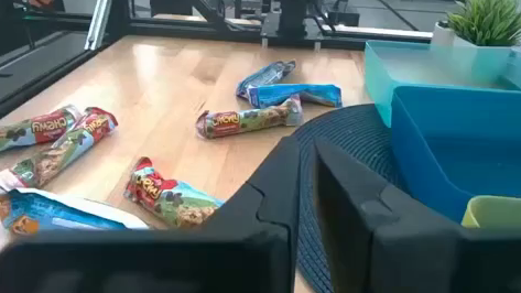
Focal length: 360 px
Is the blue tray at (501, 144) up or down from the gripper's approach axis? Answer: down
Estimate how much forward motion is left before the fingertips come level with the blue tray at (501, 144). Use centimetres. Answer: 29.2
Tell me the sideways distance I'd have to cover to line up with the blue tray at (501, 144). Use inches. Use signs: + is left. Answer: -10.6
